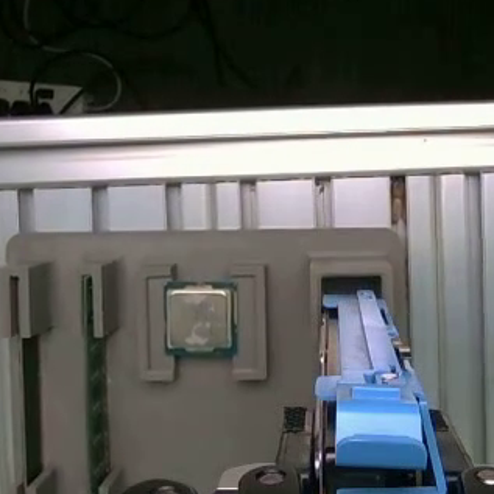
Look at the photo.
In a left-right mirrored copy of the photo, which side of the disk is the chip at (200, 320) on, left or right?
right
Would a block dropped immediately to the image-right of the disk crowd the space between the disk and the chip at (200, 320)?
no
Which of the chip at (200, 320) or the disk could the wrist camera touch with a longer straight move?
the chip
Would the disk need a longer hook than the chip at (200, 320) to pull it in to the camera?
no
